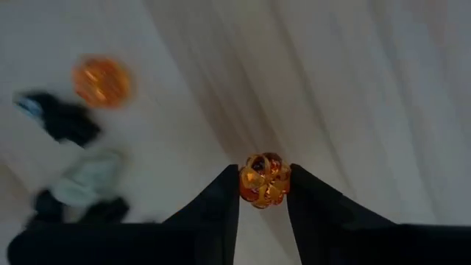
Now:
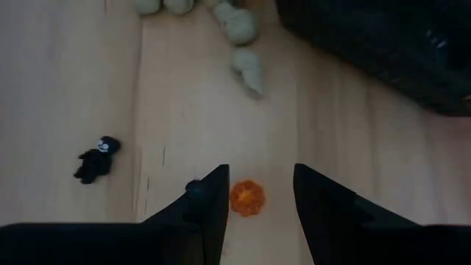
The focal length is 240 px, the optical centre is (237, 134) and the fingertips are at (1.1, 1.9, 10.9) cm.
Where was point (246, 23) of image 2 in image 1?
out of view
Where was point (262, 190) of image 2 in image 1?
[122, 75]
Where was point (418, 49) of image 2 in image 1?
out of view
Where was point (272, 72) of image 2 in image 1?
out of view
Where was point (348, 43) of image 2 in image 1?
out of view
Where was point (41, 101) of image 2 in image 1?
out of view
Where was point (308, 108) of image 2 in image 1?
out of view
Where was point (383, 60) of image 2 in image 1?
out of view
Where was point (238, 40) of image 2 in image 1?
out of view
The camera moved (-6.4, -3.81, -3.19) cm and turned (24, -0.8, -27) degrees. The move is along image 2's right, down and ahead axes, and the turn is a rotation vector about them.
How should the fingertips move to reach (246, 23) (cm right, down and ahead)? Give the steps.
Same point in image 1: out of view, so can't triangulate
Depth ≈ 16.0 cm
Right of the camera = (x - centre x) * depth / focal length = (246 - 237) * 16.0 / 240 = 0.6 cm
Down from the camera = (y - centre y) * depth / focal length = (23 - 134) * 16.0 / 240 = -7.4 cm
From the fingertips = (right, down, depth) - fingertips = (0.6, -7.4, 16.0) - (1.1, 1.9, 10.9) = (-0.5, -9.3, 5.1) cm
Would the fingertips close on that exact spot? no
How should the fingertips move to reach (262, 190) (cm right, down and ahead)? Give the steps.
Same point in image 1: (122, 75)
Lens distortion: small
With the camera's turn undone = (122, 75) rotated by (-24, 0.8, 27) degrees = (146, 131)
Shift in x = 146 - 262 = -116 px
Pixels from centre = 146 - 237 = -91 px
Depth = (focal length * move right - pixels from centre * move ahead) / shift = (240 * (-6.4) - (-91) * (-3.19)) / (-116) = (-1536 - 290.29) / (-116) = -1826.29 / (-116) = 15.7 cm
Right of the camera = (x - centre x) * depth / focal length = (262 - 237) * 15.7 / 240 = 1.6 cm
Down from the camera = (y - centre y) * depth / focal length = (190 - 134) * 15.7 / 240 = 3.7 cm
From the fingertips = (right, down, depth) - fingertips = (1.6, 3.7, 15.7) - (1.1, 1.9, 10.9) = (0.5, 1.8, 4.8) cm
Would the fingertips close on that exact spot? no
